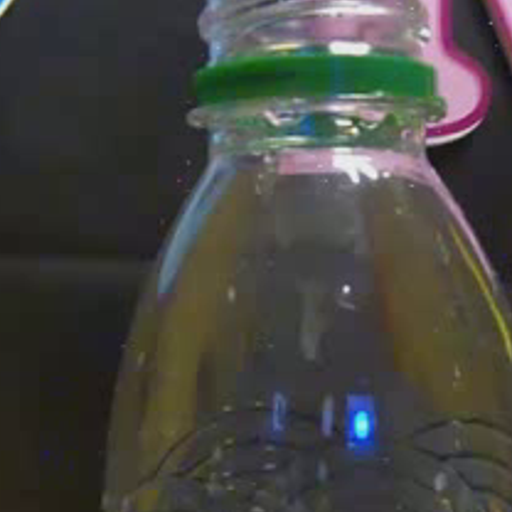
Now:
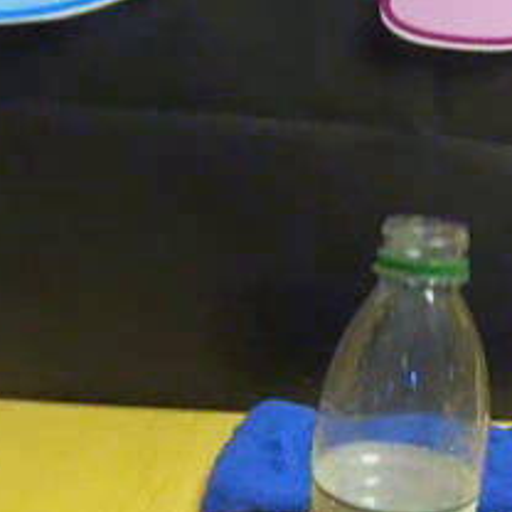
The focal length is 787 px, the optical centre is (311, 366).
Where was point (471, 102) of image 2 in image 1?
hidden
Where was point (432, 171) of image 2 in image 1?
hidden
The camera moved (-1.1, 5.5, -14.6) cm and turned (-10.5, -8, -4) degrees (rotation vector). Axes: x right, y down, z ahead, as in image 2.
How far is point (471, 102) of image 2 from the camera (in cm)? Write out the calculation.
Match in image 1: hidden, so can't triangulate
Depth by eye ≈ 49.0 cm
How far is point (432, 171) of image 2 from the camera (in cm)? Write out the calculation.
Match in image 1: hidden, so can't triangulate
Depth by eye ≈ 51.4 cm
